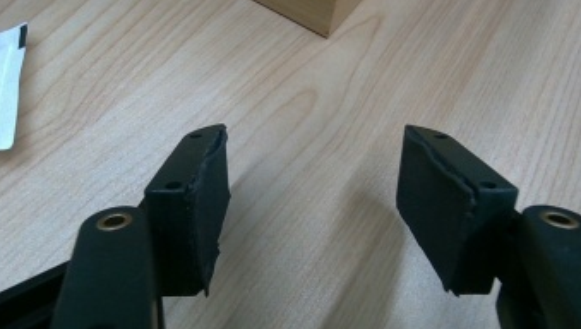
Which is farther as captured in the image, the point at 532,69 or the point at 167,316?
the point at 532,69

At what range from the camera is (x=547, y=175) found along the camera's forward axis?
122 millimetres

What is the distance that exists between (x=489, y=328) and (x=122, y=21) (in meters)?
0.153

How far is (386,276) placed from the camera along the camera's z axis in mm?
101

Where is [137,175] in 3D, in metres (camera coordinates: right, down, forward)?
(-0.044, 0.003, 0.108)

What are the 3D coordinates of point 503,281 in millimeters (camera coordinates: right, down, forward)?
(41, 23, 71)

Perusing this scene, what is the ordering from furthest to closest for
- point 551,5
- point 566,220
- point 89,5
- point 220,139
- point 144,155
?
point 551,5, point 89,5, point 144,155, point 220,139, point 566,220

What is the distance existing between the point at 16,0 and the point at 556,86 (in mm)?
204

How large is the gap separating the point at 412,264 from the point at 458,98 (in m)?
0.065

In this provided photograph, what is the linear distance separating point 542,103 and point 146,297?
0.147 meters

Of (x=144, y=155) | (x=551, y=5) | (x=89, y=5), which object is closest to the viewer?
(x=144, y=155)

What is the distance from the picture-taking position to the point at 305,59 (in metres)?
0.135

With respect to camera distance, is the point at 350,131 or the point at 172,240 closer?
the point at 172,240

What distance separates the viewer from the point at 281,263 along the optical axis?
3.95 inches

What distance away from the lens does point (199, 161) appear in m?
0.077

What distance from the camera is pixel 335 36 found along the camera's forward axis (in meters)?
0.142

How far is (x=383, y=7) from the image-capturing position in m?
0.153

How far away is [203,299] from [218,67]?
0.076m

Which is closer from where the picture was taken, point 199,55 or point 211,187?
point 211,187

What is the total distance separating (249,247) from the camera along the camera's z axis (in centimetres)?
10.2

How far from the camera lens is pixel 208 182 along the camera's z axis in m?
0.078

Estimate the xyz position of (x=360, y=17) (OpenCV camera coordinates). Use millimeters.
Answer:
(28, -59, 148)

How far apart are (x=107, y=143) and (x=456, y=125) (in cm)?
11.4
